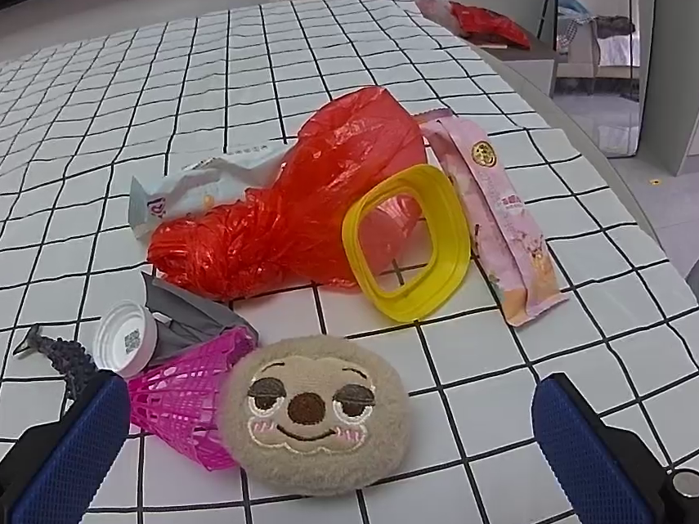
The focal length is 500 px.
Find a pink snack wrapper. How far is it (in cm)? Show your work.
Location: (504, 220)
Edges: (468, 221), (520, 198)
Span in pixels = √((520 − 468)² + (221 − 198)²) = 57 px
Real span ≈ 3.1 cm
Depth = focal length × real span / span in pixels = 500 × 3.1 / 57 = 27.2 cm
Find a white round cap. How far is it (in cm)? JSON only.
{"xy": [126, 338], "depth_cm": 24.4}
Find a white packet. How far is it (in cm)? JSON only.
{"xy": [202, 191], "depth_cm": 27.2}
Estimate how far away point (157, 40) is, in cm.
61.0
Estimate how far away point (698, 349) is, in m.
0.216
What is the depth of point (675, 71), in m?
1.393
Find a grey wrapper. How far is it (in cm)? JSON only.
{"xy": [190, 314], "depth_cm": 23.7}
